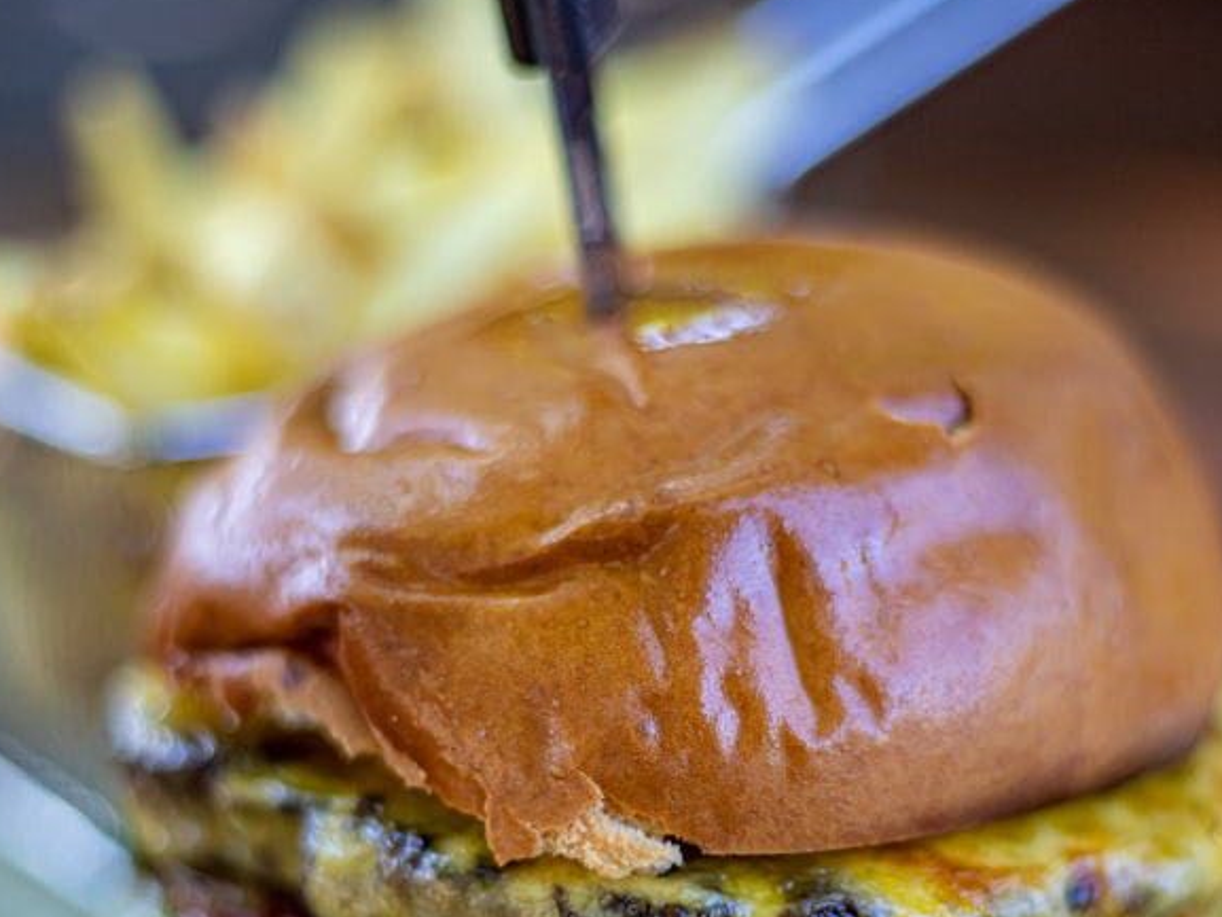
Q: Along the viewing direction, how far away is the burger near (697, 754)?
A: 0.276 m
Q: How far does the top bun near (729, 562) extend at its longest?
A: 0.102 m
Q: Estimate the real-world distance between the top bun near (729, 562) and the burger near (697, 754).
A: 0.018 m
